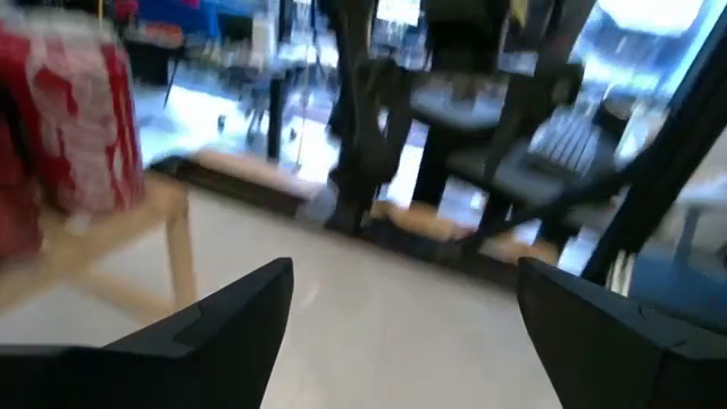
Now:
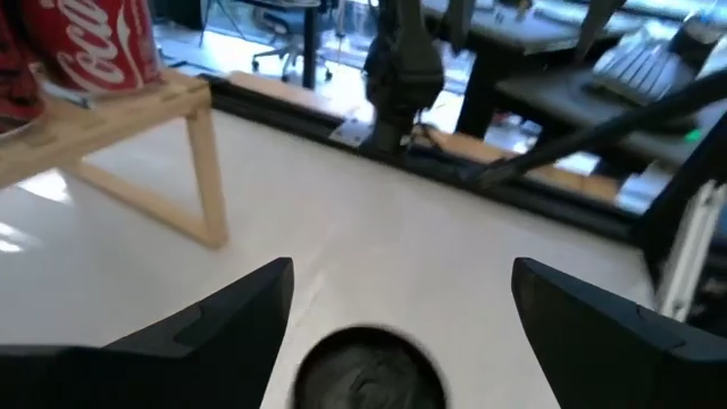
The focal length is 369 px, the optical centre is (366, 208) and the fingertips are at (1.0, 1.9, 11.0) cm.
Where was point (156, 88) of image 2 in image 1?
[142, 204]
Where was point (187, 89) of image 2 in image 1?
[169, 200]
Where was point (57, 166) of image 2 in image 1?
[52, 285]
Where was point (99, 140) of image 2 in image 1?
[90, 256]
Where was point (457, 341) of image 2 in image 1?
out of view
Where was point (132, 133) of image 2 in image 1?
[119, 246]
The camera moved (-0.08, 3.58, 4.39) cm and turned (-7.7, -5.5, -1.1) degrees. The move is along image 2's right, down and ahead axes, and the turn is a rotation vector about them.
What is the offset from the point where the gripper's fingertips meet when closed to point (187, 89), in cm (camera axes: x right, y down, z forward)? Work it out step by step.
In image 1: (169, 200)
Lens distortion: small
Corrected for the turn = (169, 200) rotated by (7.7, 5.5, 1.1) degrees = (211, 148)
Shift in y = 148 - 89 = 59 px
Pixels from centre = 148 - 208 = -60 px
Depth = (focal length · move down - pixels from centre · move ahead) / shift = (369 · 3.58 - (-60) · 4.39) / 59 = (1321.02 - (-263.4)) / 59 = 1584.42 / 59 = 26.9 cm
Right of the camera = (x - centre x) · depth / focal length = (187 - 366) · 26.9 / 369 = -13.0 cm
Down from the camera = (y - centre y) · depth / focal length = (89 - 208) · 26.9 / 369 = -8.7 cm
From the fingertips = (right, down, depth) - fingertips = (-13.0, -8.7, 26.9) - (1.0, 1.9, 11.0) = (-14.0, -10.6, 15.9) cm
Would the fingertips close on that exact spot? no
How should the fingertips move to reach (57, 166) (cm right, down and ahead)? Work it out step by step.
In image 1: (52, 285)
Lens distortion: small
Corrected for the turn = (52, 285) rotated by (7.7, 5.5, 1.1) degrees = (112, 226)
Shift in y = 226 - 166 = 60 px
Pixels from centre = 226 - 208 = 18 px
Depth = (focal length · move down - pixels from centre · move ahead) / shift = (369 · 3.58 - 18 · 4.39) / 60 = (1321.02 - 79.02) / 60 = 1242 / 60 = 20.7 cm
Right of the camera ≈ -17.6 cm
Down from the camera ≈ -2.4 cm
From the fingertips = (right, down, depth) - fingertips = (-17.6, -2.4, 20.7) - (1.0, 1.9, 11.0) = (-18.6, -4.3, 9.7) cm
Would the fingertips close on that exact spot? no
